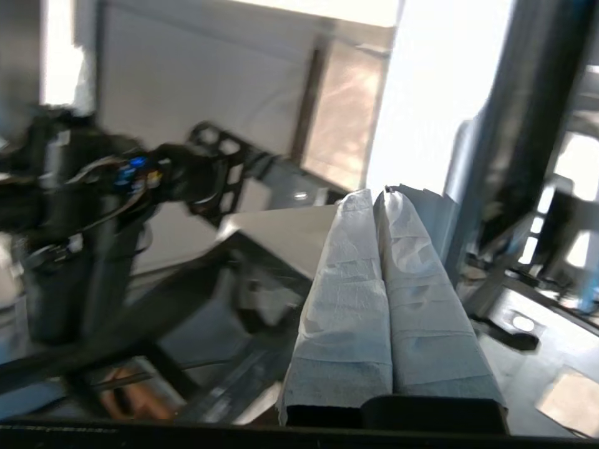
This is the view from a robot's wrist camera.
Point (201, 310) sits 11.4 in from the camera.
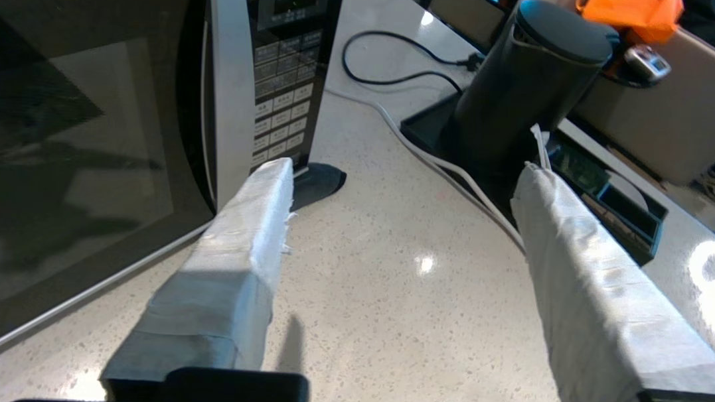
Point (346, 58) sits 25.5 in from the camera.
